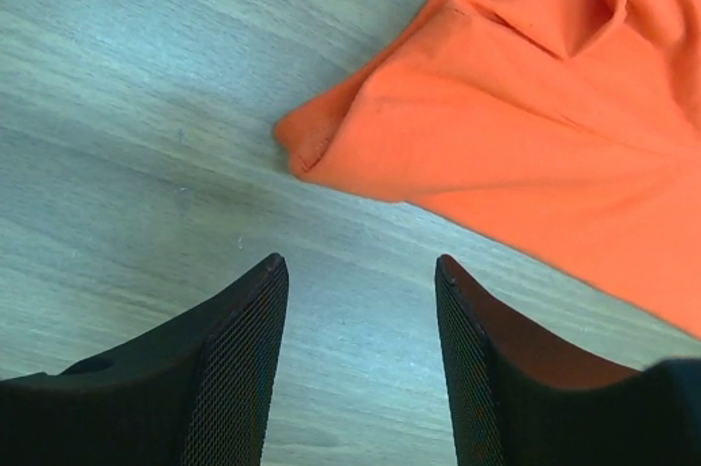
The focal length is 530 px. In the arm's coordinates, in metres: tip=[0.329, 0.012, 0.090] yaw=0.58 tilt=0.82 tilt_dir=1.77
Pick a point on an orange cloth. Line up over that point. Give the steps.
Orange cloth: pixel (591, 98)
Spot straight below the gripper: (297, 222)
Gap right in the image ~ 0.122 m
Gap up in the image ~ 0.051 m
Image right, in the arm's axes = (cos(yaw), sin(yaw)) = (cos(0.58), sin(0.58)) = (0.836, 0.548)
Image up, in the arm's axes = (-sin(yaw), cos(yaw)) = (-0.548, 0.836)
Move = gap right * image right + gap up * image up = 0.122 * (0.836, 0.548) + 0.051 * (-0.548, 0.836) = (0.074, 0.109) m
Goal = tip + move = (0.329, 0.012) + (0.074, 0.109) = (0.403, 0.121) m
Distance to move = sqrt(0.074**2 + 0.109**2) = 0.132 m
Lined up already (within 0.02 m)? 0.132 >= 0.02, so no
